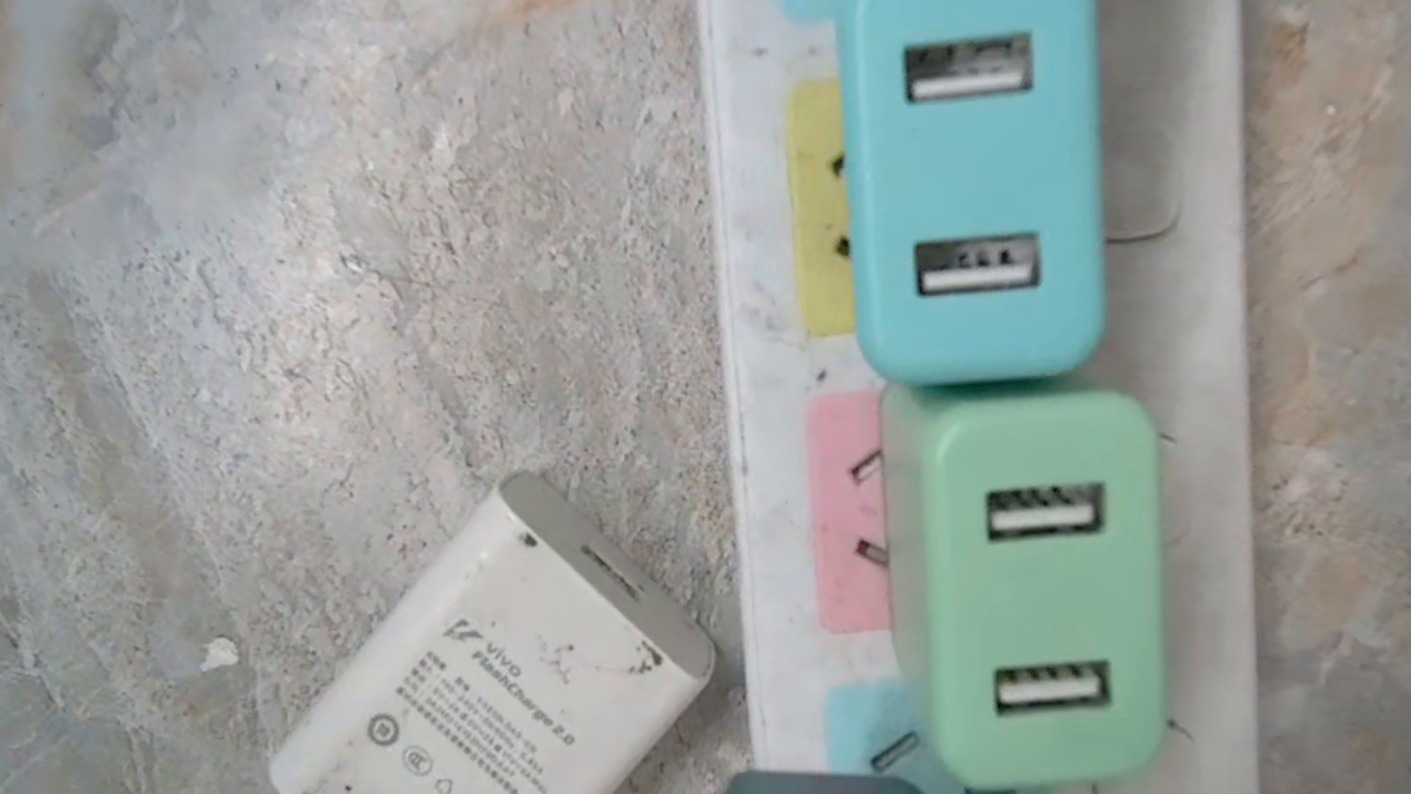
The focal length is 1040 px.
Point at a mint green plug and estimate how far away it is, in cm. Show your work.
Pixel: (1022, 471)
Endpoints: (1017, 388), (1036, 786)
Apparent size = √((1036 − 1017)² + (786 − 388)²) = 398 px
True size ≈ 4.3 cm
Depth = focal length × true size ÷ apparent size = 1040 × 4.3 ÷ 398 = 11.2 cm
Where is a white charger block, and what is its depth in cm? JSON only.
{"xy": [529, 671], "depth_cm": 16.8}
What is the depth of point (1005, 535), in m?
0.117
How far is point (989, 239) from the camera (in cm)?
11.7
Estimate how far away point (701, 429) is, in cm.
19.1
